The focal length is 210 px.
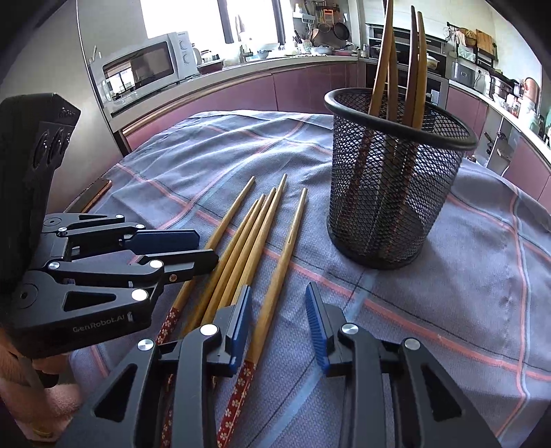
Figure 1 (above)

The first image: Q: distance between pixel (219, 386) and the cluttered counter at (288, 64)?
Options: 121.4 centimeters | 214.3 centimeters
121.4 centimeters
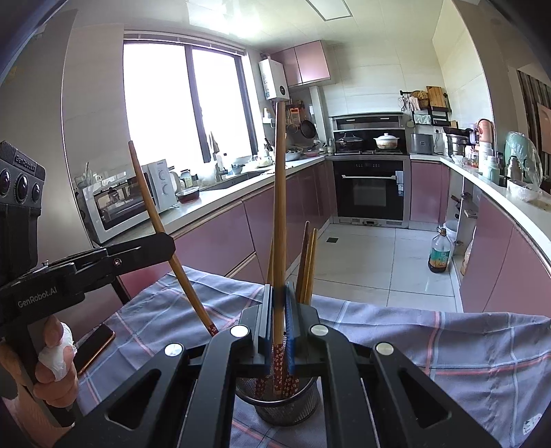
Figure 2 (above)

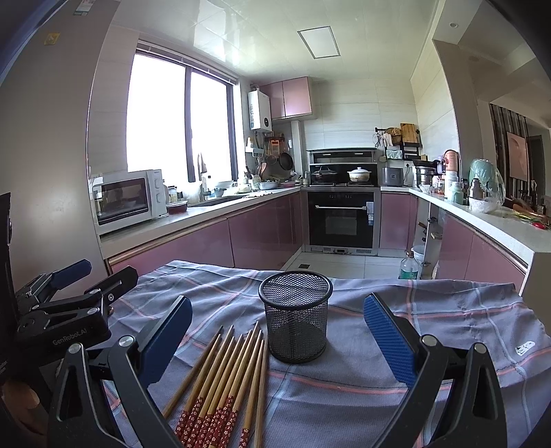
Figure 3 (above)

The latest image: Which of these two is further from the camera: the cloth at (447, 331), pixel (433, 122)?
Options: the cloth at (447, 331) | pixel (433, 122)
pixel (433, 122)
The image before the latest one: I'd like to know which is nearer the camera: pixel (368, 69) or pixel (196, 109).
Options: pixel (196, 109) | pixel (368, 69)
pixel (196, 109)
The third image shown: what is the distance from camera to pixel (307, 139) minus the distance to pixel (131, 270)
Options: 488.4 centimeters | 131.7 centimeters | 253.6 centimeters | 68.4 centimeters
253.6 centimeters
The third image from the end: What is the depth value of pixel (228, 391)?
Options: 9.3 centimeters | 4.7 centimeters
9.3 centimeters
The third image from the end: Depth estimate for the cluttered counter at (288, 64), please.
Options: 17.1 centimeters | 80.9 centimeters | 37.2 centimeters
80.9 centimeters
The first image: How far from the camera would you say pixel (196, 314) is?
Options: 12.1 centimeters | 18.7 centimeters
12.1 centimeters
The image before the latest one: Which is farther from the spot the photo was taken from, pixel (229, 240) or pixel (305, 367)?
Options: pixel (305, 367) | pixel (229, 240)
pixel (229, 240)
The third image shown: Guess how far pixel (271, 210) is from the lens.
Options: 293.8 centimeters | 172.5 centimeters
172.5 centimeters
